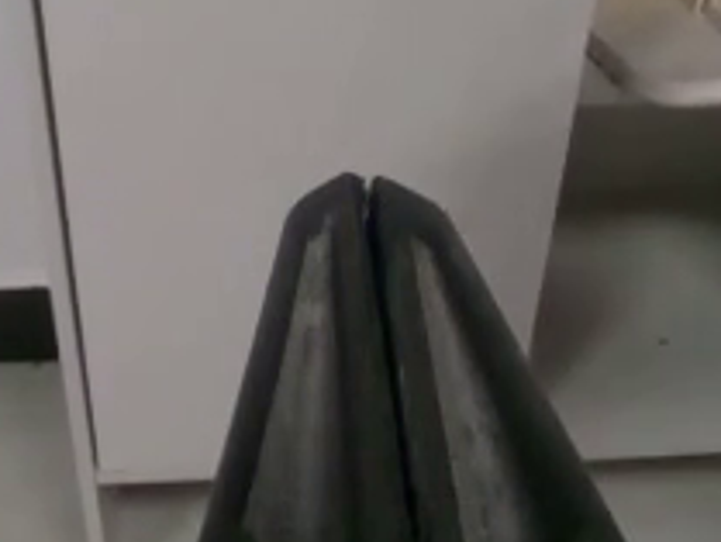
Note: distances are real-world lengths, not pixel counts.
### How far from the spot at 53,529 is the spot at 391,91?
40.0 centimeters.

### Is the spot at 53,529 nearer the camera than the spot at 146,143 is? Return a boolean.
False

### I need the actual distance from the spot at 239,288 to the spot at 595,36, not the on-screen one.
22.2 centimeters.

### Along the viewing direction, how far away is the spot at 122,139?
48.1 centimeters.

### Which one is closer up, the spot at 12,453 or the spot at 239,288?
The spot at 239,288.

### How much farther than the spot at 391,91 is the spot at 595,36 from the camera?
9.7 centimeters.

